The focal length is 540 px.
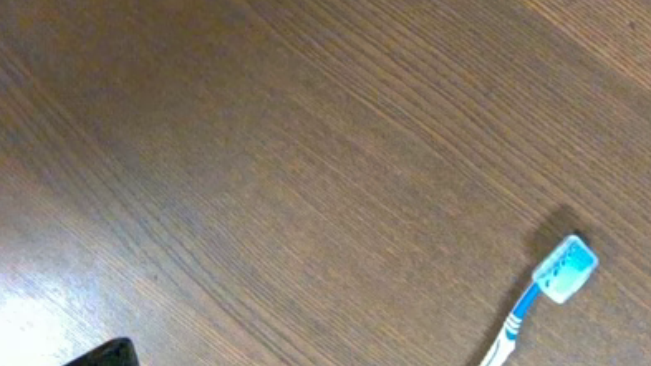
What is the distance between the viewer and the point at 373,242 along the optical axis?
1.101 feet

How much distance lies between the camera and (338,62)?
1.114 ft

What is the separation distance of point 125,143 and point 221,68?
8.1cm

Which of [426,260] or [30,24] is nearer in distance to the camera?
[426,260]

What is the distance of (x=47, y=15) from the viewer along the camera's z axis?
0.39 m

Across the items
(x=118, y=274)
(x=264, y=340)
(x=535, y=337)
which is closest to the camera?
(x=535, y=337)

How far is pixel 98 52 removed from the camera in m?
0.38

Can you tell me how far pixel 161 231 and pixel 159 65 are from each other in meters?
0.11

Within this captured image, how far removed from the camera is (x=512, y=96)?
314mm

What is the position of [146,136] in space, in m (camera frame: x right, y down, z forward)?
(-0.114, -0.030, 0.370)

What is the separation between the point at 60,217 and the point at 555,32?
13.45 inches

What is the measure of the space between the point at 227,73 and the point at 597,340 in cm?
28.3

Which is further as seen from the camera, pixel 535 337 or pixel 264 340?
pixel 264 340

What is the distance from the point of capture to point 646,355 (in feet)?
0.97

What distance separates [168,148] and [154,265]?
0.253ft

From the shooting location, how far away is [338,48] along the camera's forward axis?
1.114 ft

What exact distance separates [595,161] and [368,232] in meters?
0.14

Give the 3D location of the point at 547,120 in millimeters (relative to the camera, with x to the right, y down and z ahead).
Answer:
(134, -38, 310)

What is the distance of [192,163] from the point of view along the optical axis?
0.36 m

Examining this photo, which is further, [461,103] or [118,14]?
[118,14]

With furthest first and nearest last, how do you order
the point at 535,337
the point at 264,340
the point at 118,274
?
the point at 118,274, the point at 264,340, the point at 535,337

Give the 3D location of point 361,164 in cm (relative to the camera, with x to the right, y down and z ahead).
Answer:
(2.4, -1.1, 33.7)

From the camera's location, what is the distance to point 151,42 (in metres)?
0.37
